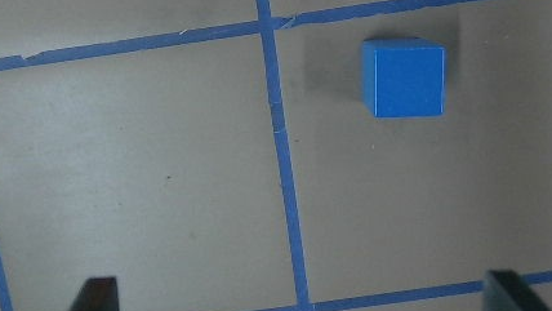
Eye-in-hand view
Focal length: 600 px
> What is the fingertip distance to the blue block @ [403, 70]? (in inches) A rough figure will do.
11 in
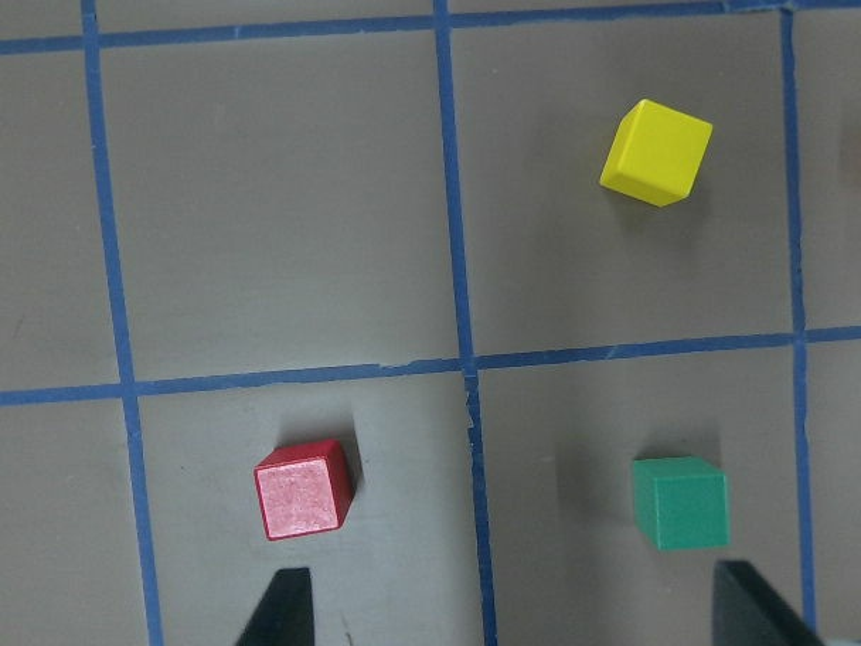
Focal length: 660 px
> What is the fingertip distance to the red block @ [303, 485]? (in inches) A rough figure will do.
11 in
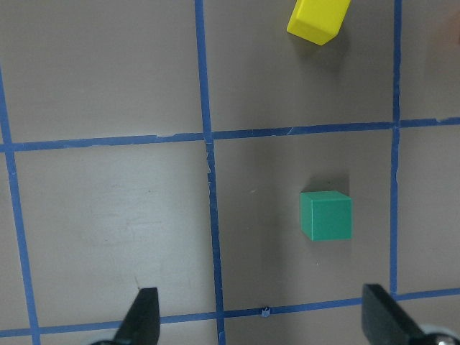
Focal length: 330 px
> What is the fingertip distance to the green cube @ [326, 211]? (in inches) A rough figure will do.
10 in
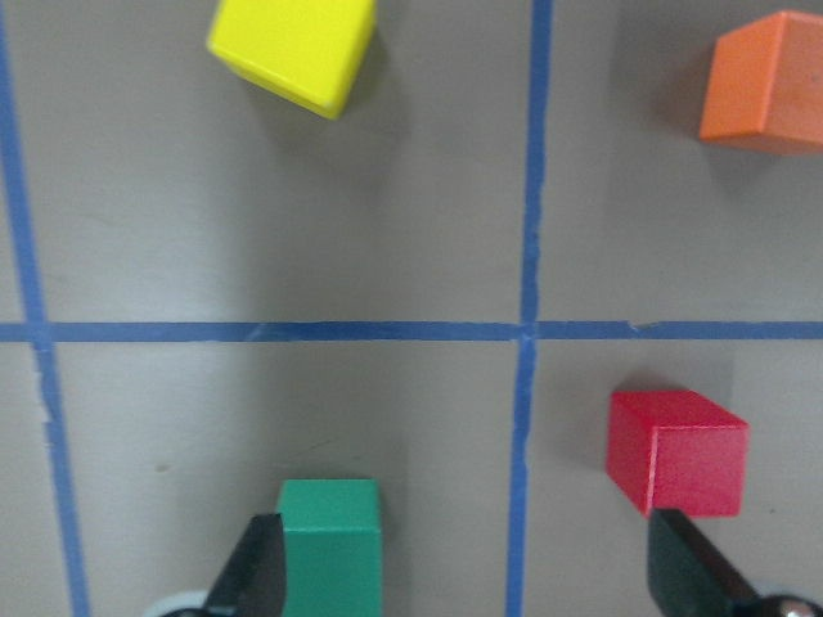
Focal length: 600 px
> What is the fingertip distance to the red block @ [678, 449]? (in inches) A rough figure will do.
6 in
